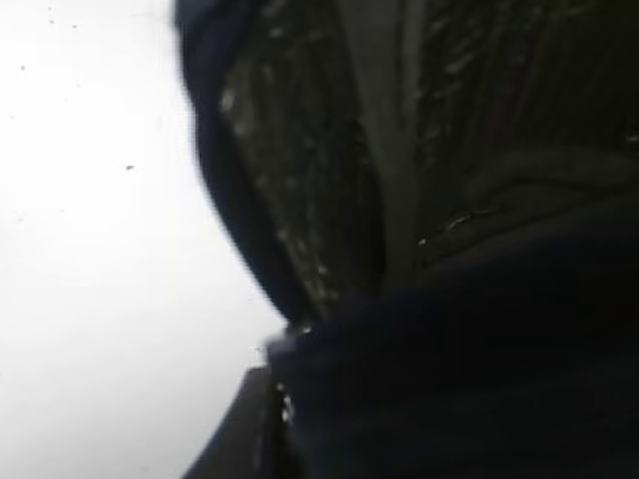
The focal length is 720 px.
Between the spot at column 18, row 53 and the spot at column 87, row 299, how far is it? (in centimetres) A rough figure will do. 14 cm
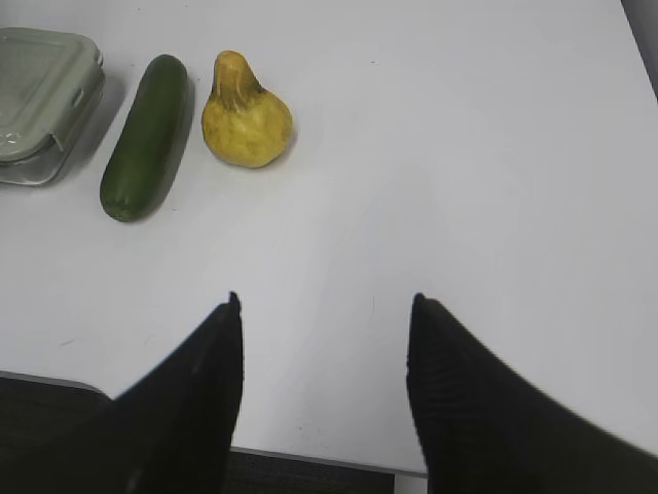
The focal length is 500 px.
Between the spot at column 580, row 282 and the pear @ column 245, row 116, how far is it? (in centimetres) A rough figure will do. 28 cm
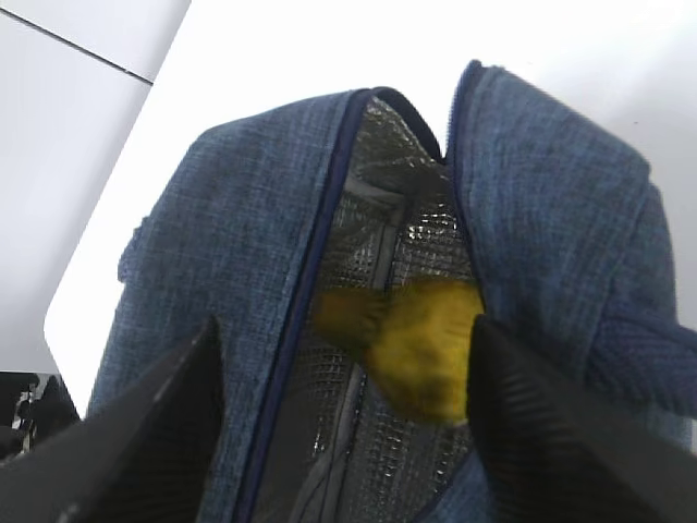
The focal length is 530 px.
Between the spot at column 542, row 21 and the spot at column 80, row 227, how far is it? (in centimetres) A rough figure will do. 61 cm
